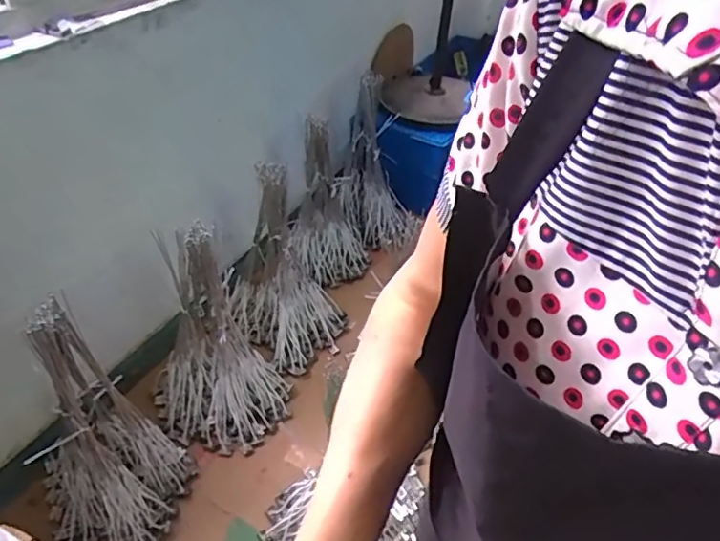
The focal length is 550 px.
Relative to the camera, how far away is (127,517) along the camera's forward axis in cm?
124.3

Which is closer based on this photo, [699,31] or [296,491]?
[699,31]

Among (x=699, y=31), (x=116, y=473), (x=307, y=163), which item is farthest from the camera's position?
(x=307, y=163)

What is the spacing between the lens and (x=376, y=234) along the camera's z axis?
1998 millimetres

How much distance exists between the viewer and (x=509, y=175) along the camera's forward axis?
9.63 inches

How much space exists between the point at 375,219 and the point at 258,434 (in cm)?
85.8

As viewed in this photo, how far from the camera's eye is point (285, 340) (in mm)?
1623

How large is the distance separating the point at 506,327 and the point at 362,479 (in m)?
0.17

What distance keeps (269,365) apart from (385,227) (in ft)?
2.27

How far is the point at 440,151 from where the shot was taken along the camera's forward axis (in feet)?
6.95

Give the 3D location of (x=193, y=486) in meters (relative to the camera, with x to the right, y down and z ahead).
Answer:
(-0.405, 0.526, 1.345)

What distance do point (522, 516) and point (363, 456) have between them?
152 millimetres

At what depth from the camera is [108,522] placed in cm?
127.6

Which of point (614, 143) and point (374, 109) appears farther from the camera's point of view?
point (374, 109)

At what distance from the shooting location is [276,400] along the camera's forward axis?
60.49 inches

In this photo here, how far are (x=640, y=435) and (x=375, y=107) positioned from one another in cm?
166.1

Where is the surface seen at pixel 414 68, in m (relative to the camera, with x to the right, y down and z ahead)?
(0.223, -0.821, 2.250)

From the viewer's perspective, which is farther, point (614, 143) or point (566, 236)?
point (566, 236)

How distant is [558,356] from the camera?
0.24m

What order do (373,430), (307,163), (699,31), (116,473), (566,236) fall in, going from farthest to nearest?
(307,163)
(116,473)
(373,430)
(566,236)
(699,31)

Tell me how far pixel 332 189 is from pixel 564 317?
1.56 metres

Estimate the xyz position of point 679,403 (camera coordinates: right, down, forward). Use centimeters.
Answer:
(11.5, 4.8, 20.0)

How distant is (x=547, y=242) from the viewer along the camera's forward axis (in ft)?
0.77
